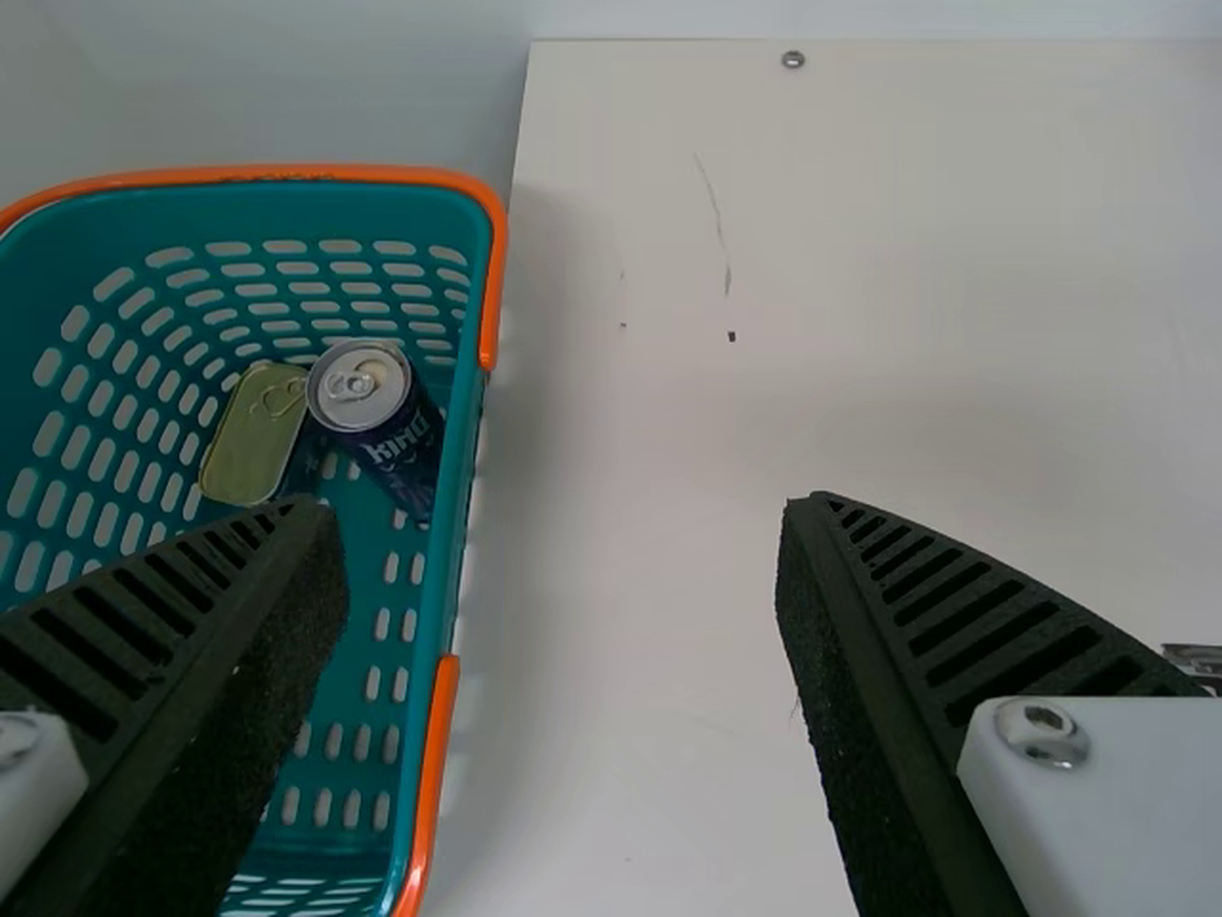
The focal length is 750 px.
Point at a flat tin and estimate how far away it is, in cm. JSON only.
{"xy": [252, 436], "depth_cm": 49.0}
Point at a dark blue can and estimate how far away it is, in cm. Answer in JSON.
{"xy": [394, 430], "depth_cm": 37.9}
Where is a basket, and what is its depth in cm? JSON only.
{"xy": [457, 447], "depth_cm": 31.1}
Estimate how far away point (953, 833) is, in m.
0.06
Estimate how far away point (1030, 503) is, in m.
0.35
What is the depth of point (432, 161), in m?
0.58
